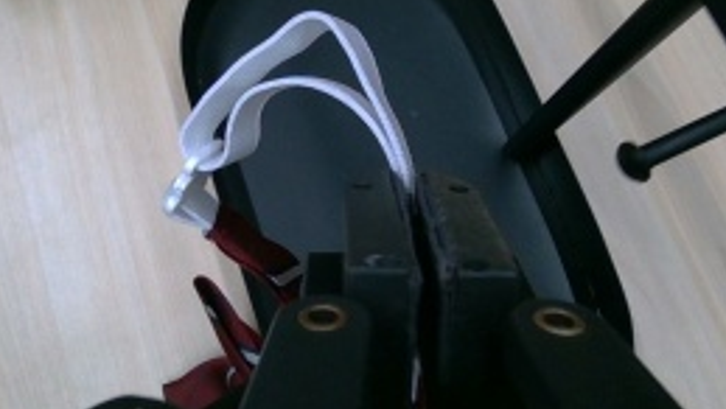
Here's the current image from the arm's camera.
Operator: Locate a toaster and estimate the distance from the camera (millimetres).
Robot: The camera can't see the toaster from here.
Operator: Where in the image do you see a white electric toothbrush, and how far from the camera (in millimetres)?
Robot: This image doesn't seem to have a white electric toothbrush in it.
Operator: Camera distance of pixel 556,379, in millimetres? Tell me briefly.
Robot: Roughly 61 mm from the viewpoint.
Operator: Farther one, the straight rack bars at 648,18 or pixel 396,51? Answer in a sentence.
Robot: Pixel 396,51 is the more distant one.
